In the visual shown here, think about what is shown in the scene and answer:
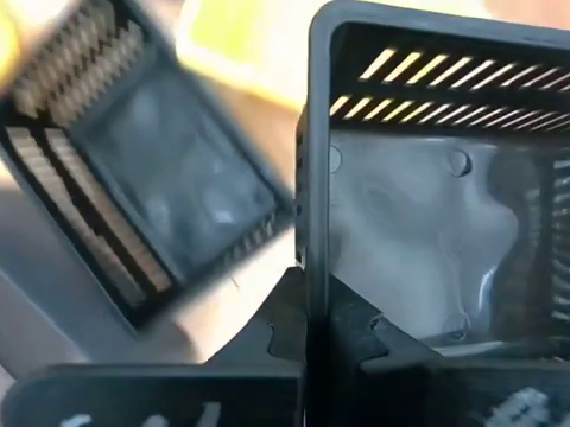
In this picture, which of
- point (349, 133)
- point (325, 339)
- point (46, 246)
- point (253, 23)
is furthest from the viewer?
point (46, 246)

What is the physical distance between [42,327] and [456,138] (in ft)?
0.978

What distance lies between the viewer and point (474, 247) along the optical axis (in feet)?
0.637

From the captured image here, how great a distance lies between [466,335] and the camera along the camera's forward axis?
19.3 centimetres

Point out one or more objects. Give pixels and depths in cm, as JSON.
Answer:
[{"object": "small black perforated basket", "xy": [464, 203], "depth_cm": 19.3}]

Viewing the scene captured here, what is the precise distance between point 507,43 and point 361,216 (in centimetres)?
9.0

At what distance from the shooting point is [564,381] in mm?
37

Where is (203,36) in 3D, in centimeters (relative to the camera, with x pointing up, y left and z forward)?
(8.7, 4.0, 18.9)

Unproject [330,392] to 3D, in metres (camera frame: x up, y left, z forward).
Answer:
(-0.037, -0.009, 0.079)

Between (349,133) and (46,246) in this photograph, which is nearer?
(349,133)

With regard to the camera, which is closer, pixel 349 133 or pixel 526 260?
pixel 349 133

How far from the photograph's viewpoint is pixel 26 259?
27.1 centimetres

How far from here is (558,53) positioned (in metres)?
0.113

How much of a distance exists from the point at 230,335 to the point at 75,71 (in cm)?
20.5

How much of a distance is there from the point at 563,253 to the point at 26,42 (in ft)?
1.165

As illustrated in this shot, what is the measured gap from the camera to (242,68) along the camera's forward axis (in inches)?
7.19

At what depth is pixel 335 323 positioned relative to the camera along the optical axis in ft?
0.243

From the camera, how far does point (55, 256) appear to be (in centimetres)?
26.7
